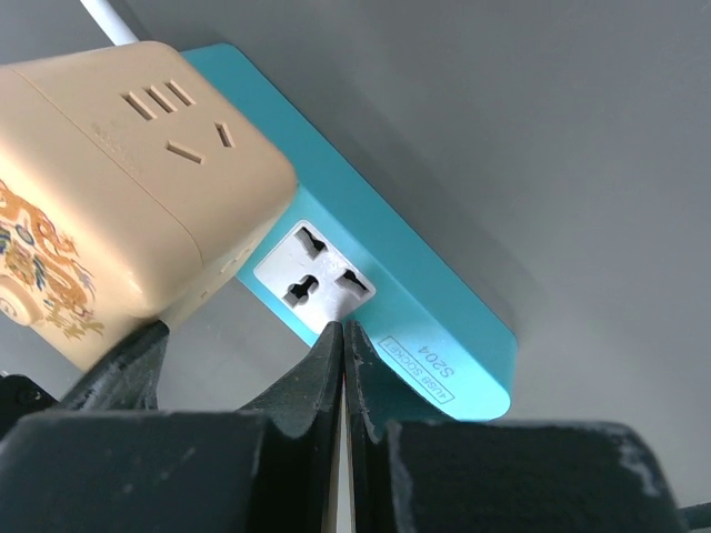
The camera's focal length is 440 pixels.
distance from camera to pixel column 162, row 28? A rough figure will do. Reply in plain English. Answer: It's 15 centimeters away.
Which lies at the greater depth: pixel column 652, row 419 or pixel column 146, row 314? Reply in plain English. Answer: Looks like pixel column 652, row 419.
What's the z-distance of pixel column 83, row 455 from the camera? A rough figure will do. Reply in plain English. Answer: Maybe 3 centimeters.
